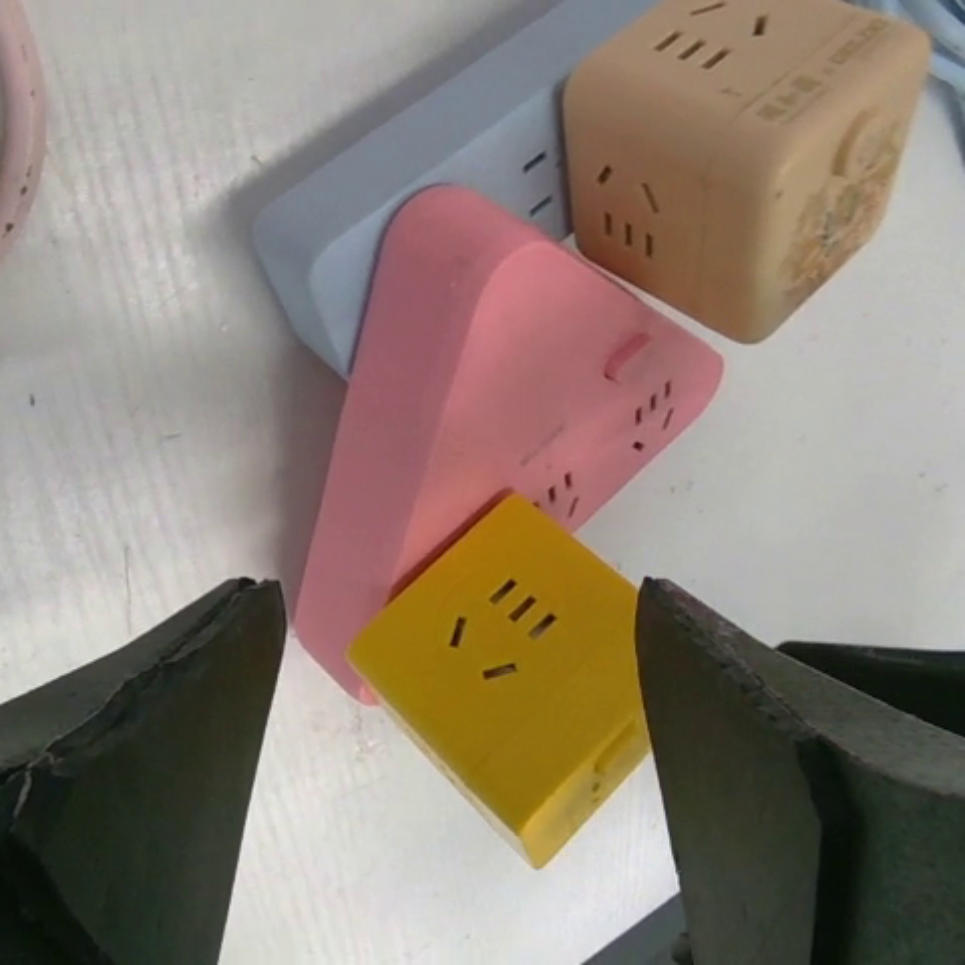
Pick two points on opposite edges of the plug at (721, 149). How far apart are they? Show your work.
Physical span ~ 7.7 cm
Opposite edges: (564, 102), (887, 200)
Span in pixels = sqrt((887 - 564)**2 + (200 - 102)**2) = 338 px
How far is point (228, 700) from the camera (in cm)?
11.9
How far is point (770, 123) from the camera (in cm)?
16.6
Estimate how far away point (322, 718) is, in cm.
26.7
